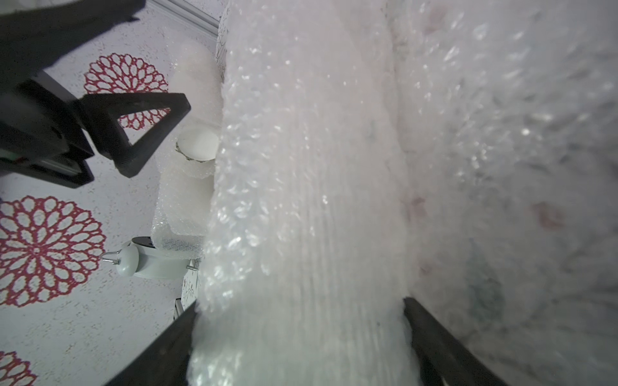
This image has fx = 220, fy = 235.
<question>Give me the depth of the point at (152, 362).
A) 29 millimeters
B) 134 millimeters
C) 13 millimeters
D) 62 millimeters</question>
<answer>D</answer>
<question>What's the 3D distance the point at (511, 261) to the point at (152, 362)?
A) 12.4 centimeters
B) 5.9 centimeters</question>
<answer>A</answer>
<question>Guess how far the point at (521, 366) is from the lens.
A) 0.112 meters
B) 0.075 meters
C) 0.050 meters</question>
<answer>B</answer>
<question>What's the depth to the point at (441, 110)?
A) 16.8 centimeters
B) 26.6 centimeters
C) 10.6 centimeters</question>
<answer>C</answer>
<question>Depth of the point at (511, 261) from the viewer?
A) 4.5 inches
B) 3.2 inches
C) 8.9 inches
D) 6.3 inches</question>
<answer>B</answer>
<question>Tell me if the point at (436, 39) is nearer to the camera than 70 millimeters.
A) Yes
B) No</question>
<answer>B</answer>
